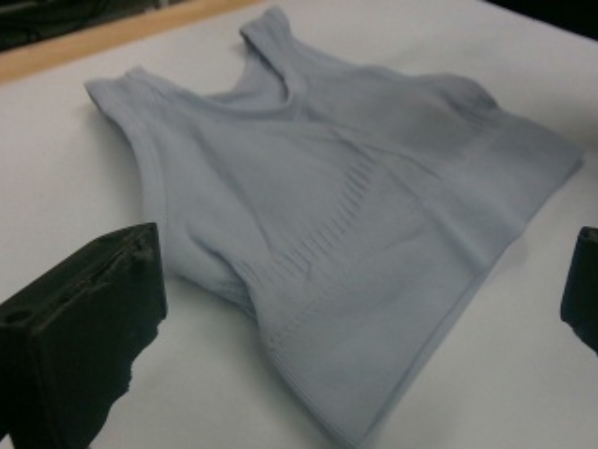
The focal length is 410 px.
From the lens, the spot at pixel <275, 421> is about 18.8 cm away.
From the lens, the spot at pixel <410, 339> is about 20.8 cm away.
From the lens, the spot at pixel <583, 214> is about 27.9 cm away.
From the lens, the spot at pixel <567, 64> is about 42.9 cm away.
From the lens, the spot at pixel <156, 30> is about 48.2 cm away.
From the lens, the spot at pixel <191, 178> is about 23.7 cm away.
